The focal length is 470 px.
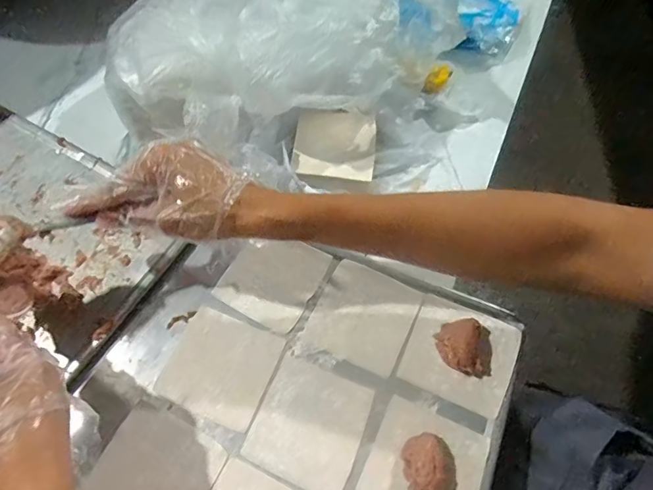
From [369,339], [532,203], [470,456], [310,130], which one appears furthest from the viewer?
[310,130]

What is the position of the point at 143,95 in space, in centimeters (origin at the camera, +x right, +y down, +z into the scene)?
(-14.9, -12.1, 37.8)

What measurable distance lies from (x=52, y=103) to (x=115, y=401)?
345 mm

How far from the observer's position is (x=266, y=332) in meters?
0.39

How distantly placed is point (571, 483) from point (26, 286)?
1.397ft

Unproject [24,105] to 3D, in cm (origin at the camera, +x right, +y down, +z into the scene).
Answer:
(-32.6, -15.0, 50.4)

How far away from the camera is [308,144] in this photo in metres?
0.45

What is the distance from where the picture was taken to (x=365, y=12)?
0.42 m

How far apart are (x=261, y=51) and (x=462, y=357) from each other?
286 mm

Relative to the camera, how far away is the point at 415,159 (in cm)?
47.4

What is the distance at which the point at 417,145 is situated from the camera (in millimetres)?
476

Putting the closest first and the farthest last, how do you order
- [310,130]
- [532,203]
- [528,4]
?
[532,203]
[310,130]
[528,4]

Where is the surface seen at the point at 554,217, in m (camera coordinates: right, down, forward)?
(0.143, -0.017, 0.293)

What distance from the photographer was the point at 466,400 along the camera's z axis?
357mm

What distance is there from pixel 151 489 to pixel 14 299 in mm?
165

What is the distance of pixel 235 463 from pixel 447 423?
0.16 m

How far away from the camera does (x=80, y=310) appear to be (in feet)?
1.26

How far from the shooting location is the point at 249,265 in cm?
41.0

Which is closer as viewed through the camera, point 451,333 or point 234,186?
point 234,186

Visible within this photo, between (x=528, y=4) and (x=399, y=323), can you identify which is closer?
(x=399, y=323)

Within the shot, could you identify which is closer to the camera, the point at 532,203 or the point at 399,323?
the point at 532,203

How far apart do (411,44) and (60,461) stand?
44.5 centimetres

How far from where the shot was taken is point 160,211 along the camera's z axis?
30.8cm
